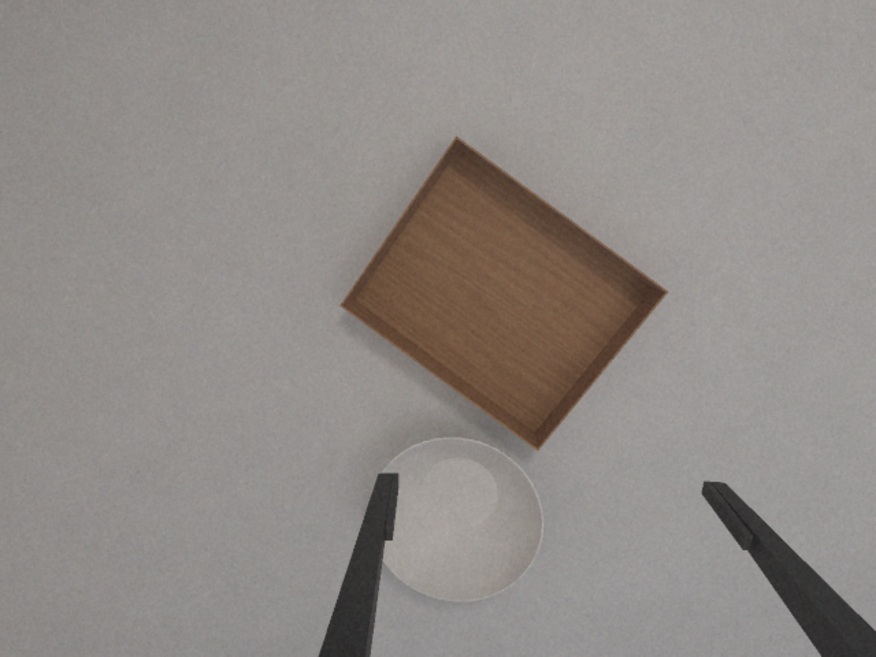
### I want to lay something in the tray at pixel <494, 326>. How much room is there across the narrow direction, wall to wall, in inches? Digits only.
6.3

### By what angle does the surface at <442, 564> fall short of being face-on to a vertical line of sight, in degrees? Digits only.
53

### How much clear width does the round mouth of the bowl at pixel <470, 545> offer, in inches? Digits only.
5.6

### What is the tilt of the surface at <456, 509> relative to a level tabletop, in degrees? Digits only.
0

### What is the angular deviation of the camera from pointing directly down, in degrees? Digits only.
11

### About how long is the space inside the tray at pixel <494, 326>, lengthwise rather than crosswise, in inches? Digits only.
7.8

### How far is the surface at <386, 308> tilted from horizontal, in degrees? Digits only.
0

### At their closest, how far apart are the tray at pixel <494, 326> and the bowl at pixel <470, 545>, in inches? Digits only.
0.7

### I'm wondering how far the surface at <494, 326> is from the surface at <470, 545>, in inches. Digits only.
7.9

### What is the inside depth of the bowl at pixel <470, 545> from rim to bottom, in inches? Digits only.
2.1

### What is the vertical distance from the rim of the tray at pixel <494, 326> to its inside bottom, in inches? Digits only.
1.6

